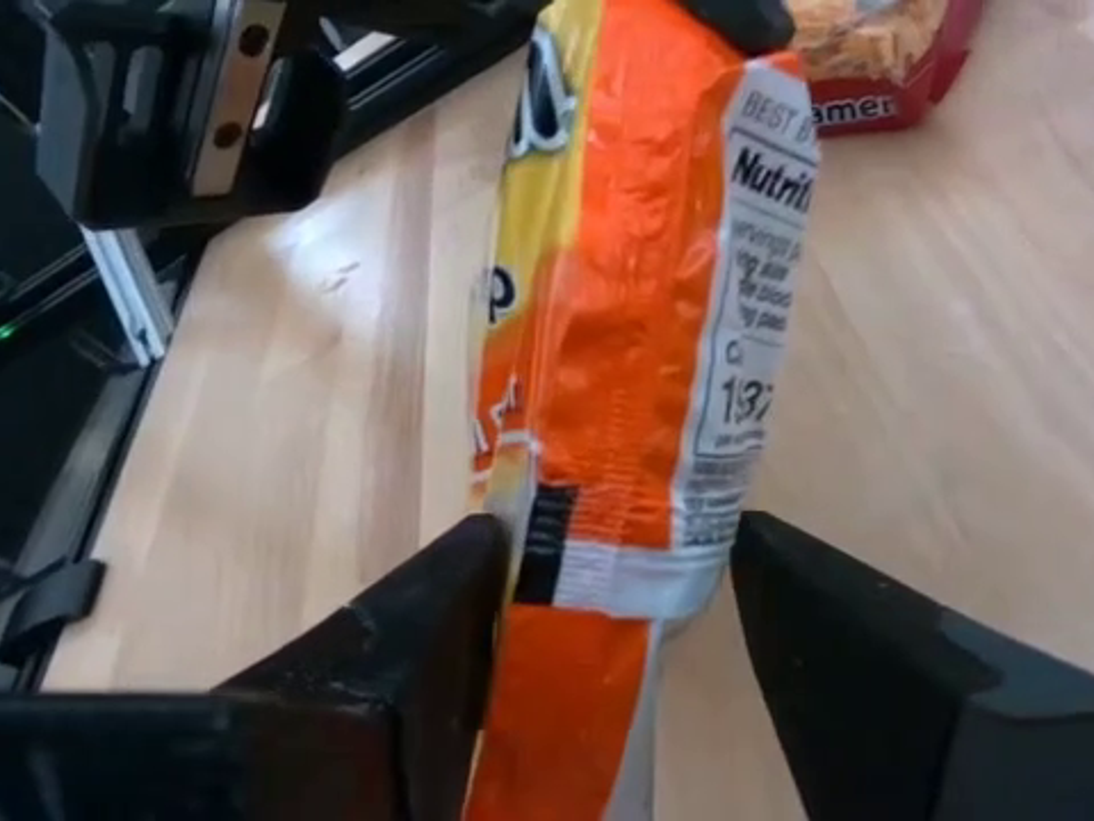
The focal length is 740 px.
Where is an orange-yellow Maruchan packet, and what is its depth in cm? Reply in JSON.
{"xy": [662, 163], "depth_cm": 8.8}
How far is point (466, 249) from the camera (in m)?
0.31
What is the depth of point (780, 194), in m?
0.09
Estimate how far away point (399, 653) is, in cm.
6.5
